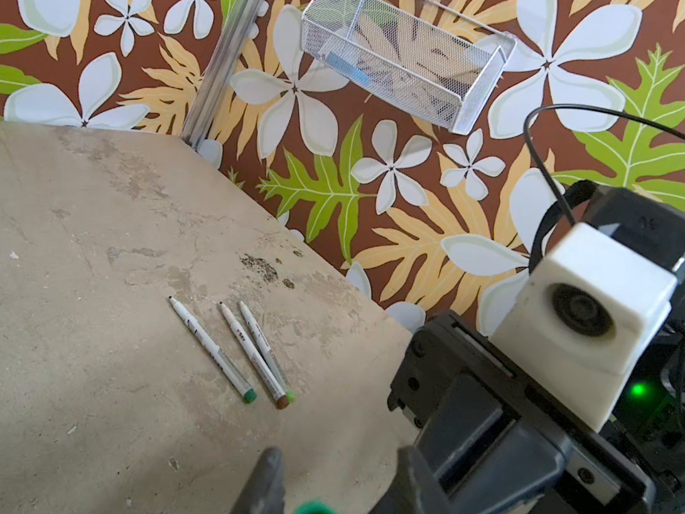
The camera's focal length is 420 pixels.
Along the camera's viewing axis, the spot at pixel (178, 124) is 32.1 inches out.
The spot at pixel (291, 382) lies at roughly 17.2 inches from the camera.
From where the picture was taken, the spot at pixel (538, 191) is about 24.8 inches away.
In the real scene, the spot at pixel (479, 402) and the spot at pixel (178, 124) are separated by 31.7 inches, point to point.
The 3D distance between the spot at pixel (291, 382) and the spot at pixel (420, 33) comes to 20.8 inches.
In this photo, of the spot at pixel (171, 464) and the spot at pixel (76, 291), the more distant one is the spot at pixel (76, 291).
Of the spot at pixel (420, 33) and the spot at pixel (479, 402), the more remote from the camera is the spot at pixel (420, 33).
